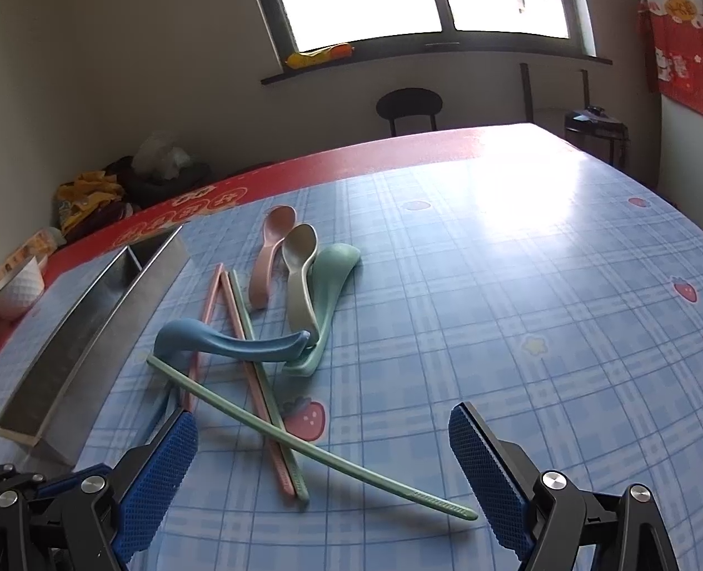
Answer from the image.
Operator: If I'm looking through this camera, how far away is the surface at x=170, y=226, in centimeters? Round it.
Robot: about 50 centimeters
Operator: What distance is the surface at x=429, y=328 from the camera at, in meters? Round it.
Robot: about 0.20 meters
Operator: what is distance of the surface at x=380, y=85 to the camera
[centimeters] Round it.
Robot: about 116 centimeters
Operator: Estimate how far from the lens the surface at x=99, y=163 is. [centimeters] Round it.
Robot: about 111 centimeters
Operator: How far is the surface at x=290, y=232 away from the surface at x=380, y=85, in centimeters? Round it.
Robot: about 112 centimeters
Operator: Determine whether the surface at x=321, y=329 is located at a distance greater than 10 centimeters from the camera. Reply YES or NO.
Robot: YES
